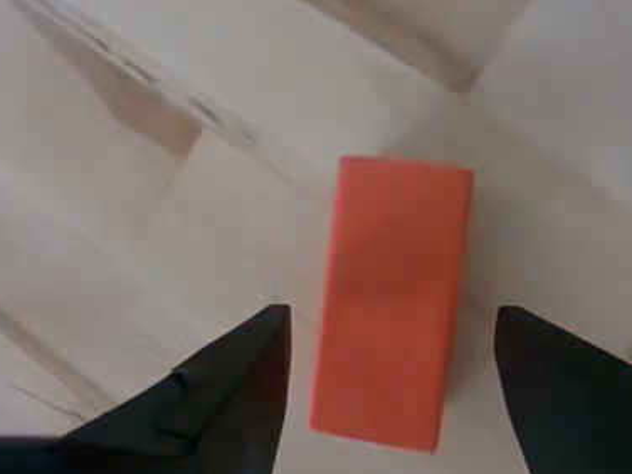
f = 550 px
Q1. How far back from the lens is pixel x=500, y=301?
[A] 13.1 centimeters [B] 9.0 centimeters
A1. [A] 13.1 centimeters

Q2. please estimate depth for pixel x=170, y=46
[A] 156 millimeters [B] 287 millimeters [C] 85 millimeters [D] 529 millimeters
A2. [A] 156 millimeters

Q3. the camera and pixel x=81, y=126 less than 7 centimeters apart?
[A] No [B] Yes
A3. [A] No

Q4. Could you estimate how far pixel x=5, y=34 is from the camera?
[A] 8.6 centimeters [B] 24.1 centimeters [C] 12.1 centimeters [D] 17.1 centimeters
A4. [D] 17.1 centimeters

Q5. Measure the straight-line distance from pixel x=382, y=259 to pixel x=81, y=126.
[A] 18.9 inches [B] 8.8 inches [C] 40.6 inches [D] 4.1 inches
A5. [D] 4.1 inches

